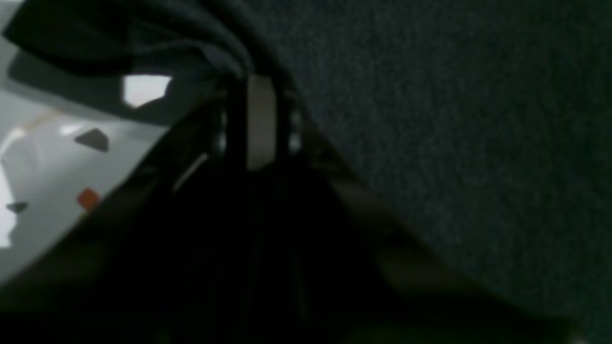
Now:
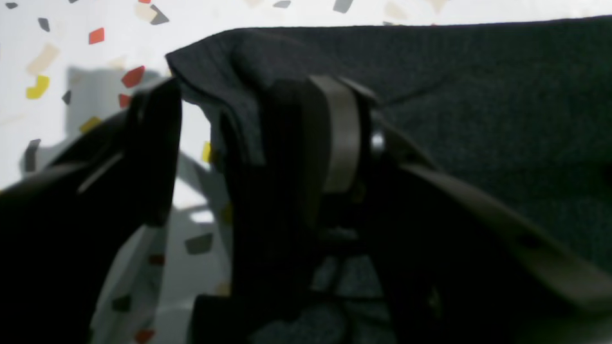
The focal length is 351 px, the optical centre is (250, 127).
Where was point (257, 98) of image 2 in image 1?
moved
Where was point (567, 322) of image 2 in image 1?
on the gripper
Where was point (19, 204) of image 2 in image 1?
on the gripper
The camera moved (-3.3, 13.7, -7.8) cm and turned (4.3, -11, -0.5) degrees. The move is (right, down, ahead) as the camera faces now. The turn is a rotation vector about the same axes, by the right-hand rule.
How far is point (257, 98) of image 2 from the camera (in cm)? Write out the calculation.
In image 1: it moved, so can't triangulate
Depth ≈ 14.2 cm
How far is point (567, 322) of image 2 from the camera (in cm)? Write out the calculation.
In image 1: it moves with the camera, so can't triangulate
Depth ≈ 4.2 cm
